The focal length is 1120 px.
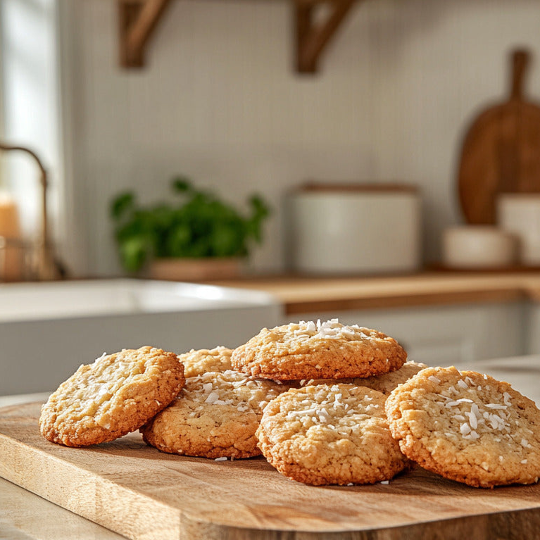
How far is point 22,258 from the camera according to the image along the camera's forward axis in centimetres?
283

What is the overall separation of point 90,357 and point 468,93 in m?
1.63

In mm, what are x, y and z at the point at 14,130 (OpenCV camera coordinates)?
(-670, -366, 2968)

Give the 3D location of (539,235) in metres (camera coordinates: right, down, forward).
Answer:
(0.73, -0.09, 3.02)

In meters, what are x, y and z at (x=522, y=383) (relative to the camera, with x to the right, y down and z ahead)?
(0.28, 0.13, 1.25)

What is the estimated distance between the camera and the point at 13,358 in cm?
203

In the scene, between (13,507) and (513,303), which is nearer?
(13,507)

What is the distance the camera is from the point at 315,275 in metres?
3.05

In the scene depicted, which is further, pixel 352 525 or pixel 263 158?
pixel 263 158

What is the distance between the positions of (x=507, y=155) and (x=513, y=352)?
765 mm

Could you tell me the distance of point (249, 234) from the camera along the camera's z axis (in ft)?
9.53

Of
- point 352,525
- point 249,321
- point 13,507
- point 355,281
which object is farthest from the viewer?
point 355,281

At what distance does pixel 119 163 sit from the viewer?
9.90 ft

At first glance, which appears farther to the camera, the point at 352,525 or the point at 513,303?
the point at 513,303

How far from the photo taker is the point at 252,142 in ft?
10.5

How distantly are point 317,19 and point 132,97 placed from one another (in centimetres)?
65

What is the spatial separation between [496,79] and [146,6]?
1.03 metres

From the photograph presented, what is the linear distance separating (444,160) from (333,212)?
49cm

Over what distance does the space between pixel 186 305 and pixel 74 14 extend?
2.83 feet

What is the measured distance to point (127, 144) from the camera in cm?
303

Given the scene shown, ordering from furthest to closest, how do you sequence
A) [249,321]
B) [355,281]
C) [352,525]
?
[355,281], [249,321], [352,525]

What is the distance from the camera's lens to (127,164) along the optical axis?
9.95 feet

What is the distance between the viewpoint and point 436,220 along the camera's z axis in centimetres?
337
